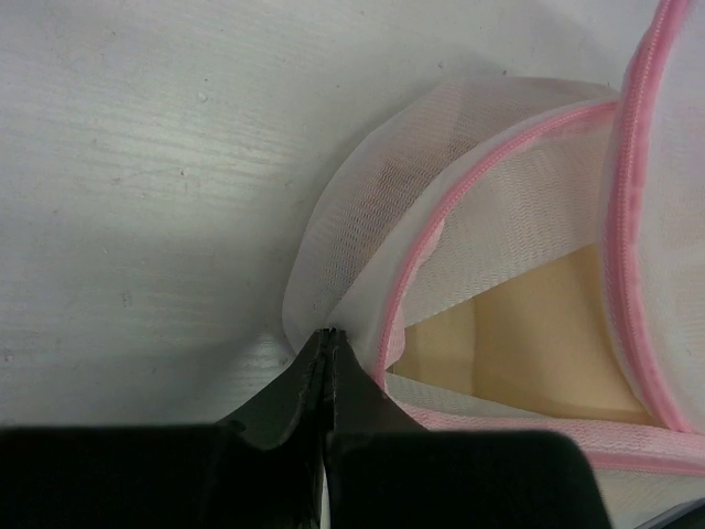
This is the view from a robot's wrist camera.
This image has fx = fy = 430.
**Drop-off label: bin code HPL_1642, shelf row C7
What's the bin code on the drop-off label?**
The bin code is HPL_1642.

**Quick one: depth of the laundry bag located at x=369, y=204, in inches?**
5.5

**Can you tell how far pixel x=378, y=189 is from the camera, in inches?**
5.5

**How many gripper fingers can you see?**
Two

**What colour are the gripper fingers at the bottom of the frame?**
The gripper fingers are black.

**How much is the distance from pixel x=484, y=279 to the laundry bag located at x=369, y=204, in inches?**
1.7

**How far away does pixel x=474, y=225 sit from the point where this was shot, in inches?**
5.0

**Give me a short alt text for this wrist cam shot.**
Gripper at the edge of an open mesh bag

